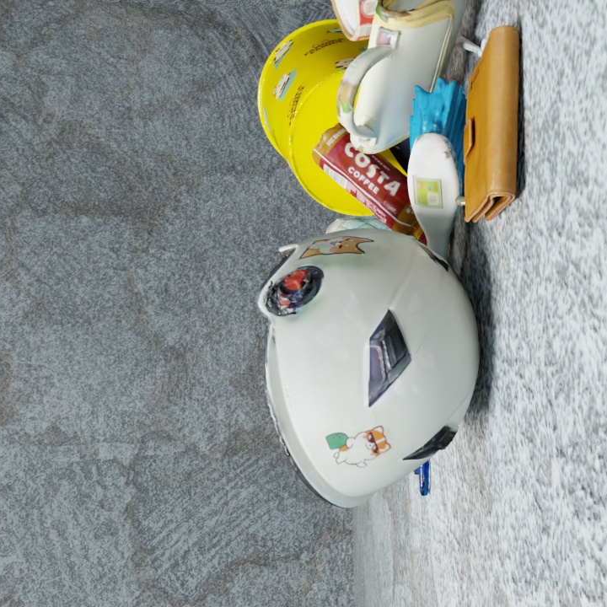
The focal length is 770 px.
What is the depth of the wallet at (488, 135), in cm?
62.6
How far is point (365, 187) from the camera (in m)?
0.845
